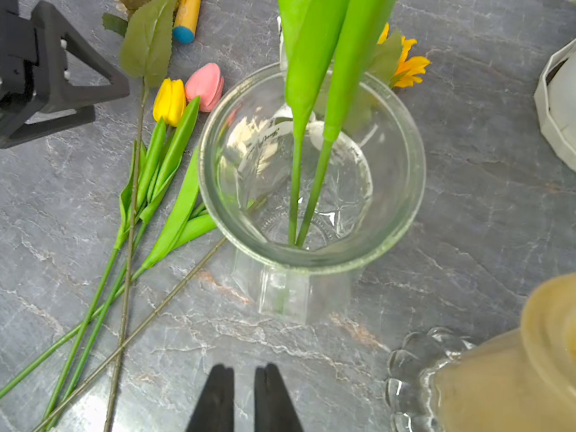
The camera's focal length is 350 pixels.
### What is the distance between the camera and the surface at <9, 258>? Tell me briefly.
From the viewpoint of this photo, the surface at <9, 258> is 0.308m away.

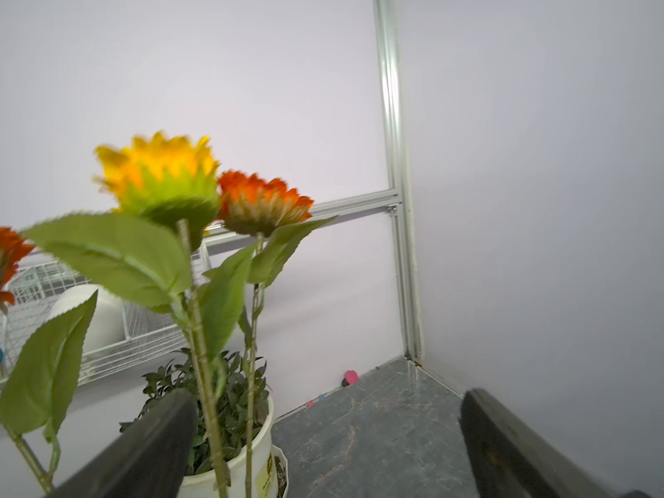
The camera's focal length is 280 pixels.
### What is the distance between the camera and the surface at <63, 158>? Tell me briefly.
From the viewpoint of this photo, the surface at <63, 158> is 0.389m away.

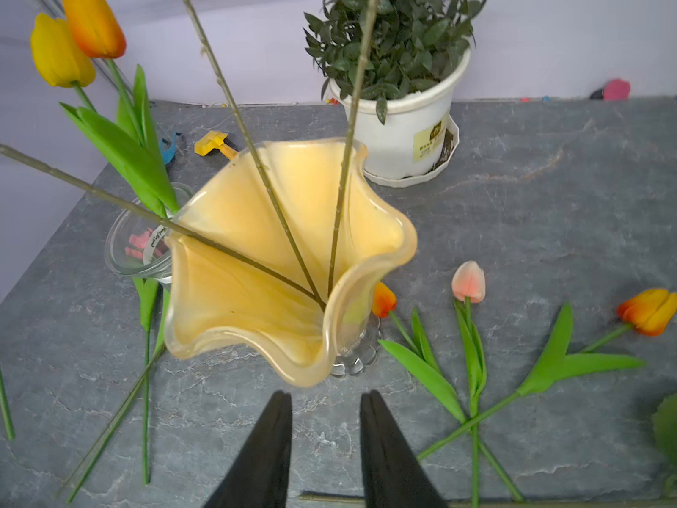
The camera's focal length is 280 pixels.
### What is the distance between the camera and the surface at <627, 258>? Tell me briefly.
From the viewpoint of this photo, the surface at <627, 258> is 0.337m away.

